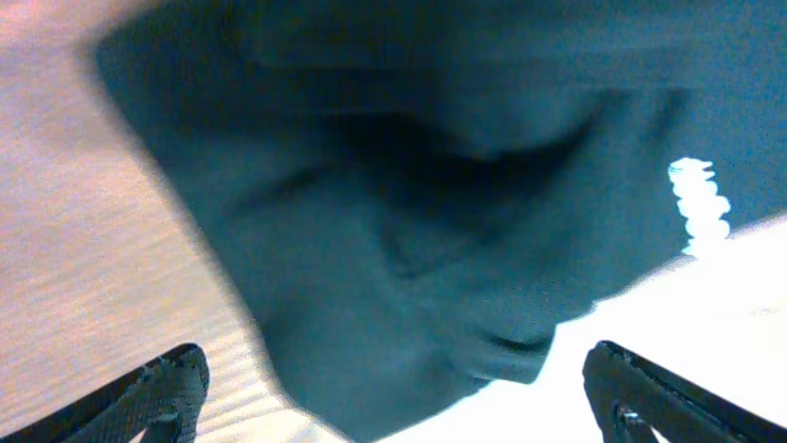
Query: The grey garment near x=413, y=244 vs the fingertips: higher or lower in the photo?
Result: higher
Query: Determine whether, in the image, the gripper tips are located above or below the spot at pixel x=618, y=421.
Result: above
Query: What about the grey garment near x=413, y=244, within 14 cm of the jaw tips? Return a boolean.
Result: true
